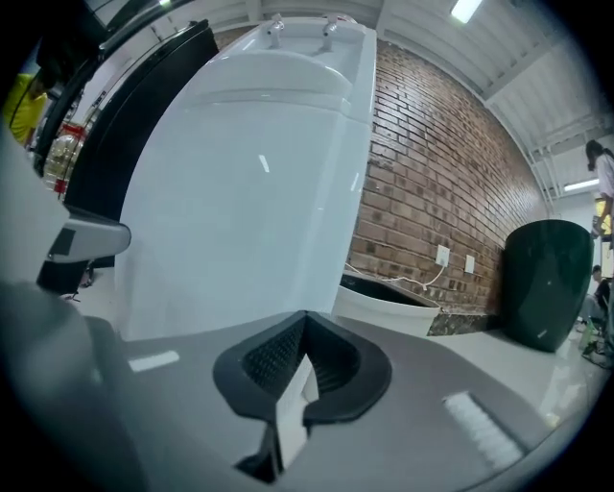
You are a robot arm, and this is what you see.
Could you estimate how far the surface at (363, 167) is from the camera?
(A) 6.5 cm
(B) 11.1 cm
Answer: (B) 11.1 cm
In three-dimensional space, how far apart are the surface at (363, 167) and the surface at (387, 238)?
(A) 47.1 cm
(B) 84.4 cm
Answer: (A) 47.1 cm
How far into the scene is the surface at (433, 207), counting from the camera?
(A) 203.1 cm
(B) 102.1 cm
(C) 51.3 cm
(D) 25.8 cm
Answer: (C) 51.3 cm
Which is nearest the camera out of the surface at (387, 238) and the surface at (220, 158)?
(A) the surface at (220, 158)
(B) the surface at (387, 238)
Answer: (A) the surface at (220, 158)
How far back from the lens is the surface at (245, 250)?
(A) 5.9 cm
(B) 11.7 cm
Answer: (B) 11.7 cm
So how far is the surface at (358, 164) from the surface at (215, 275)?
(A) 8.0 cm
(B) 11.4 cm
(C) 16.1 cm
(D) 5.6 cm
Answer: (C) 16.1 cm
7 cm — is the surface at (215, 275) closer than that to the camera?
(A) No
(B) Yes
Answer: (A) No
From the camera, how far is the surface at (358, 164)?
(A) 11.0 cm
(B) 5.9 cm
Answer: (A) 11.0 cm
